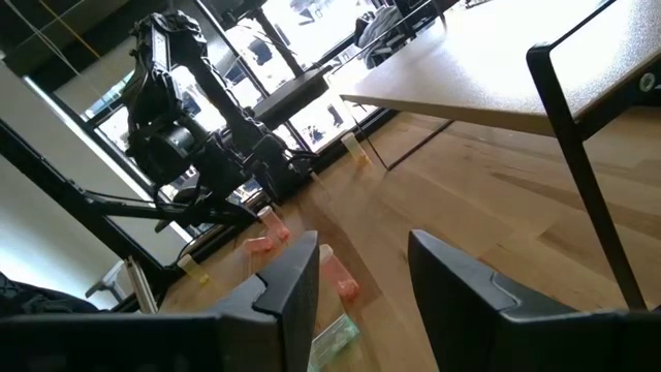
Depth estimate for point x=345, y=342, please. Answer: approximately 31.7 cm
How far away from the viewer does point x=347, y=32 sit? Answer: approximately 334.0 cm
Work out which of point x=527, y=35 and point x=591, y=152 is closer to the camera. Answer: point x=527, y=35
